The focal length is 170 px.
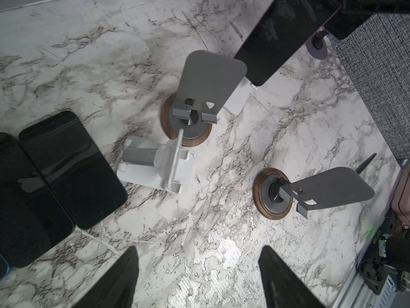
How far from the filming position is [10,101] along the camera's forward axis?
220 mm

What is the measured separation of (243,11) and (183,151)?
0.354 m

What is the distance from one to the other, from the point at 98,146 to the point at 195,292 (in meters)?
0.255

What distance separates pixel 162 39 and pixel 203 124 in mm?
167

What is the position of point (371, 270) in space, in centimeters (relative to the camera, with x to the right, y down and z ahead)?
(37.6, 24.8, 39.9)

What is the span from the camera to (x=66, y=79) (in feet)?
0.816

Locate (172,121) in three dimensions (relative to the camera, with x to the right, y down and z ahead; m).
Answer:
(-0.054, -0.050, 0.288)

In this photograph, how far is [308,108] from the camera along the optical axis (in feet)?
1.419

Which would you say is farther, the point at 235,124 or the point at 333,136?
the point at 333,136

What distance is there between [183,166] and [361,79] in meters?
0.641

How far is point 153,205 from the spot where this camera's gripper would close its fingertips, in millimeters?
186

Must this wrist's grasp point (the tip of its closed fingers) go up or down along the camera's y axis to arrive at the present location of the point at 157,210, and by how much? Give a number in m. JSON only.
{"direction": "down", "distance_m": 0.029}

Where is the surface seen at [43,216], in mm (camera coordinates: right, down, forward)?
(-202, 73, 205)

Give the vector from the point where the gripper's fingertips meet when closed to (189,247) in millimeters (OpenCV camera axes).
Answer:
(-20, 87, 178)

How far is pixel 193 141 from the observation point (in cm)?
29.8

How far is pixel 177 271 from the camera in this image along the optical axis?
10.12 inches

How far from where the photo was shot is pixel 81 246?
0.721 feet

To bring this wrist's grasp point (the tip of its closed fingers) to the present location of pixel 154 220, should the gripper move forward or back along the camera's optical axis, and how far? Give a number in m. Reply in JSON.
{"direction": "forward", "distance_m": 0.165}

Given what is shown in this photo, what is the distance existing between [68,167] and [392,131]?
0.850m

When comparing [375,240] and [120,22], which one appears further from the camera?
[375,240]

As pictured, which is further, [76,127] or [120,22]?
[120,22]

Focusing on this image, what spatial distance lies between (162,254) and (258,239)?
17.7 cm

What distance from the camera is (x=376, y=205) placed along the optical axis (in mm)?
464

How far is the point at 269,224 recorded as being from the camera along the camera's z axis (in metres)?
0.334

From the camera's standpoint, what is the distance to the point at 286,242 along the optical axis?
0.341m

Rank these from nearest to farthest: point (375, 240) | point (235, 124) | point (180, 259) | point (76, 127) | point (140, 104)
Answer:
point (76, 127)
point (180, 259)
point (140, 104)
point (235, 124)
point (375, 240)

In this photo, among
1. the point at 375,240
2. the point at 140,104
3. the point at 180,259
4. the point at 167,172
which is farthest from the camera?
the point at 375,240
